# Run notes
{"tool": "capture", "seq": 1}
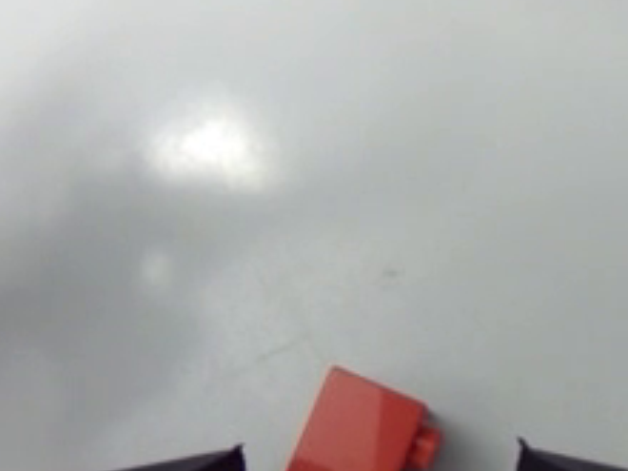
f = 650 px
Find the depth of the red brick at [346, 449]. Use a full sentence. The red brick at [346, 449] lies at roughly 11.2 centimetres from the camera.
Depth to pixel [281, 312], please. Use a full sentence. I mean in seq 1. The z-distance from the camera to pixel [281, 312] is 15.4 centimetres.
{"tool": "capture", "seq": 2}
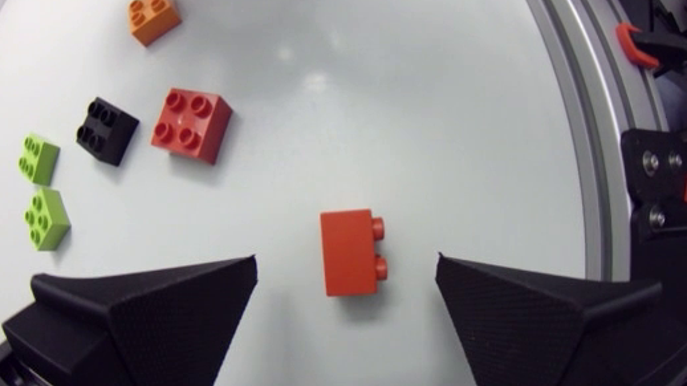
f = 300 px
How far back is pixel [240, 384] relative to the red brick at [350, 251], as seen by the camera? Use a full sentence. Pixel [240, 384] is more remote from the camera than the red brick at [350, 251] by 2.3 centimetres.
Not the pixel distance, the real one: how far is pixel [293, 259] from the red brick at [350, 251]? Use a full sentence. The distance from pixel [293, 259] to the red brick at [350, 251] is 4.2 centimetres.
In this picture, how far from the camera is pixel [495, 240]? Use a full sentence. The camera depth at pixel [495, 240] is 13.9 centimetres.
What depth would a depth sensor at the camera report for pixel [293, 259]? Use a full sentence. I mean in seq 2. Along the camera's viewing axis, pixel [293, 259] is 13.9 centimetres out.
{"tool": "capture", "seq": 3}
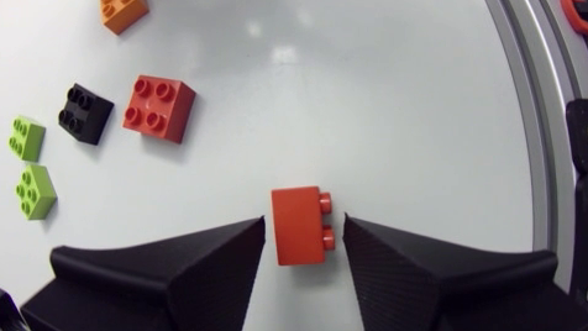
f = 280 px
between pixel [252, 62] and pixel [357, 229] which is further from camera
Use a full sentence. From the camera's viewpoint, the farther of pixel [252, 62] and pixel [357, 229] is pixel [252, 62].
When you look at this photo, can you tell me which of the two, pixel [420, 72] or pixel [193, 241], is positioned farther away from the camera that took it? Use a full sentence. Of pixel [420, 72] and pixel [193, 241], the more distant from the viewpoint is pixel [420, 72].
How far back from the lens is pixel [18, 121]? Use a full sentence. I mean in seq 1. In camera coordinates, pixel [18, 121] has a depth of 18.8 centimetres.
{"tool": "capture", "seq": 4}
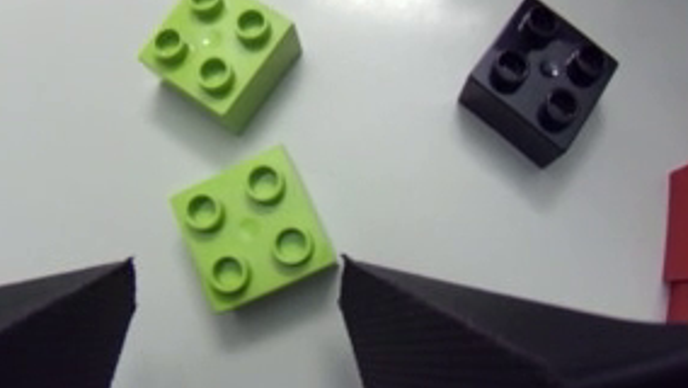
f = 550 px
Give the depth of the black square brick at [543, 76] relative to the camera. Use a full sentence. The camera sees the black square brick at [543, 76] at a depth of 13.3 centimetres.
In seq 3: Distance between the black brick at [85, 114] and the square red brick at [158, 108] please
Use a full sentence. The distance separating the black brick at [85, 114] and the square red brick at [158, 108] is roughly 6.2 centimetres.
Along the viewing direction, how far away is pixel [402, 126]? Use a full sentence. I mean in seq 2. Pixel [402, 126] is at a depth of 14.6 centimetres.
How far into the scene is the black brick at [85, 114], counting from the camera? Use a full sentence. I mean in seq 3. The camera is separated from the black brick at [85, 114] by 14.1 centimetres.
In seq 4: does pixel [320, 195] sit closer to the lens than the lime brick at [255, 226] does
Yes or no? No
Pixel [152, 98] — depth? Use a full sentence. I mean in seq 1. The estimated depth of pixel [152, 98] from the camera is 17.9 centimetres.
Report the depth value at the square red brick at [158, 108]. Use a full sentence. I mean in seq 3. The square red brick at [158, 108] lies at roughly 13.4 centimetres from the camera.
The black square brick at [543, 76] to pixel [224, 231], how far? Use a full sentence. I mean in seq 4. Measured point to point, the black square brick at [543, 76] and pixel [224, 231] are 8.9 centimetres apart.
